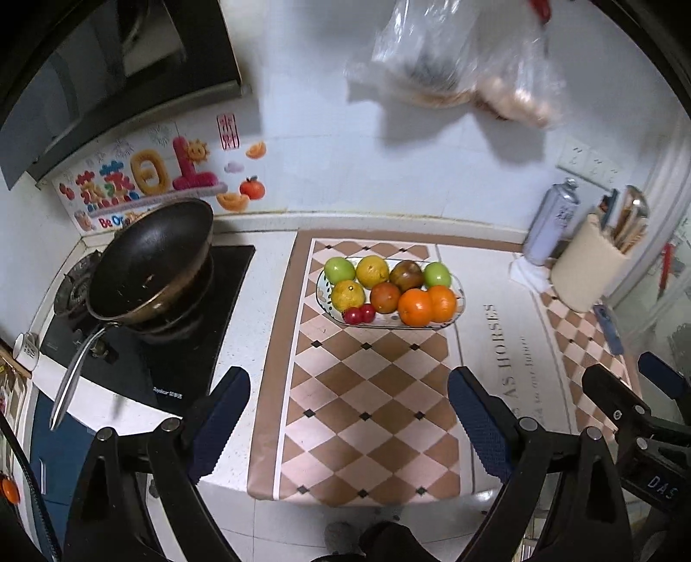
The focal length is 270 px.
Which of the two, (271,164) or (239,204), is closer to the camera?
(271,164)

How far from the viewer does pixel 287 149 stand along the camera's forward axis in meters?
0.478

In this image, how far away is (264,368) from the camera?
16.23 inches

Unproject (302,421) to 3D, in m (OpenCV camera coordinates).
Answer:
(-0.067, 0.192, 0.361)

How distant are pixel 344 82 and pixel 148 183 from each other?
544 millimetres

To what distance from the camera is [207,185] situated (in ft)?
1.762

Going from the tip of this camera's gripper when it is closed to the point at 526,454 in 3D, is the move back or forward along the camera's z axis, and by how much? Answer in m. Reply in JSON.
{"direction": "back", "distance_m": 0.076}

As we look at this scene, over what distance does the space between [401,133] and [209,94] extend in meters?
0.362

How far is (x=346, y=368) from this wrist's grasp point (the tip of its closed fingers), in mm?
300

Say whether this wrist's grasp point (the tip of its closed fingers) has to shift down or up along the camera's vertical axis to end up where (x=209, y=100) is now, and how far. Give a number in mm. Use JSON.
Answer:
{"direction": "up", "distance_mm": 351}

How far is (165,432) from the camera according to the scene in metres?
0.064

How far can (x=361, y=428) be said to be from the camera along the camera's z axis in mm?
357

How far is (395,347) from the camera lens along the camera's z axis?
0.443 meters

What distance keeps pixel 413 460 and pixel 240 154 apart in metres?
0.653

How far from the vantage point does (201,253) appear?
0.394 meters

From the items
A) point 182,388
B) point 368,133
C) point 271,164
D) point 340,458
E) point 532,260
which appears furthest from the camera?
point 532,260

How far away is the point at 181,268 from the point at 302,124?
378 mm

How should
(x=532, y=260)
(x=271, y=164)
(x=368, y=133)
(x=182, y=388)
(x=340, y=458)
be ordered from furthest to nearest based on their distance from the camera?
(x=532, y=260), (x=271, y=164), (x=368, y=133), (x=182, y=388), (x=340, y=458)

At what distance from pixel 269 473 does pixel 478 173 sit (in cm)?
69.0

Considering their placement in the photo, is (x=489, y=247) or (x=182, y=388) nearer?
(x=182, y=388)

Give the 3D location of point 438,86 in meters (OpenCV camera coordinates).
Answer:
(0.134, -0.305, 0.286)

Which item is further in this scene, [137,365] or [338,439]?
[137,365]

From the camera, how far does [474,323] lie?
1.546 feet

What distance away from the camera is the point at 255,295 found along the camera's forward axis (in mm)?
508

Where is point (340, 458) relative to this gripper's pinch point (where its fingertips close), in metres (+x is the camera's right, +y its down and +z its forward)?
(-0.010, 0.202, 0.197)

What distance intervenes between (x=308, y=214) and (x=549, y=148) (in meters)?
0.604

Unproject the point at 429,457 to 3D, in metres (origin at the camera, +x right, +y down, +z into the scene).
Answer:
(0.122, 0.242, 0.325)
